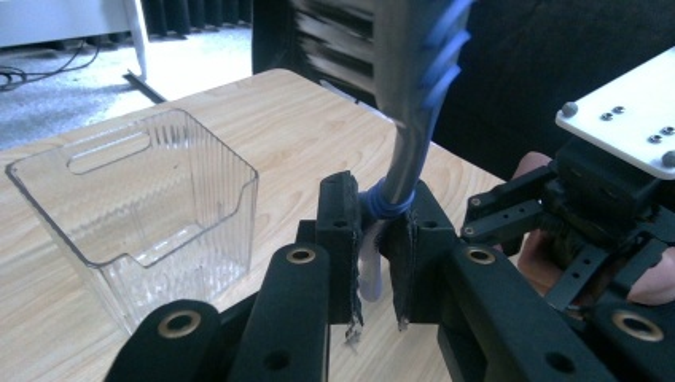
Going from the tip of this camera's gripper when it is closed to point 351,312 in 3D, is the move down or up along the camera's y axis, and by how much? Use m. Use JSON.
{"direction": "down", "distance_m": 0.021}

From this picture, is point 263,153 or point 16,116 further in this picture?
point 16,116

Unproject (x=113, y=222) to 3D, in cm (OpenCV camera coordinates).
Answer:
(-17.0, 2.3, 26.0)

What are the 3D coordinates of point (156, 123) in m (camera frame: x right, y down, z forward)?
(-0.132, -0.050, 0.250)

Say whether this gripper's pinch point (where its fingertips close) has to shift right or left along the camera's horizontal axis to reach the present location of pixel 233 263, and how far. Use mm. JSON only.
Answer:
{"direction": "left", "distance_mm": 91}

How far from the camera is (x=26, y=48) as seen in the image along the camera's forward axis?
5.505 feet

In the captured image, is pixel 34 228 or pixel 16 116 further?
pixel 16 116

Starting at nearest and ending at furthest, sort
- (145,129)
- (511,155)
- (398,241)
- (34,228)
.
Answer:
1. (398,241)
2. (145,129)
3. (34,228)
4. (511,155)

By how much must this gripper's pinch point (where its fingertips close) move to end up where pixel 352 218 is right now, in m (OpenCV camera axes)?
(-0.006, -0.001, -0.030)

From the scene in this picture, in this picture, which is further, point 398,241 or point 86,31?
point 86,31

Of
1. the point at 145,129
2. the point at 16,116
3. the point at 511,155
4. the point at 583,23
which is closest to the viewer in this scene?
the point at 145,129

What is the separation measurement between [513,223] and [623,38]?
3.429 feet

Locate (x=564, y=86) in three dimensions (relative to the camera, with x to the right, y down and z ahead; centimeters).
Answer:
(67.7, -31.3, 102.4)

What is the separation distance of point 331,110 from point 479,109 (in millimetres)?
858

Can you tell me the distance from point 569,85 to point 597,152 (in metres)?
1.058

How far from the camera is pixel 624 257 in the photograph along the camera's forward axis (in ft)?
0.611

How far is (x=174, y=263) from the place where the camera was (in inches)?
8.18

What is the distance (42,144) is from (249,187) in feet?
1.010

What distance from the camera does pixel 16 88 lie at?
143.0 cm

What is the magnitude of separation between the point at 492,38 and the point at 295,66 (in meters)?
0.789

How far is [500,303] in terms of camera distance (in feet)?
0.186

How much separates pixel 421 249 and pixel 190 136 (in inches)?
9.31

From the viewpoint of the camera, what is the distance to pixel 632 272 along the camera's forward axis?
166 mm

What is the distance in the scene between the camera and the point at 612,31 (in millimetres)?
916

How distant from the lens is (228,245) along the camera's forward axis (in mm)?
249

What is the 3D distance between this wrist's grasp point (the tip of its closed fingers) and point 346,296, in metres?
0.038

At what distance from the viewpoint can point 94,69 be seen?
5.406 feet
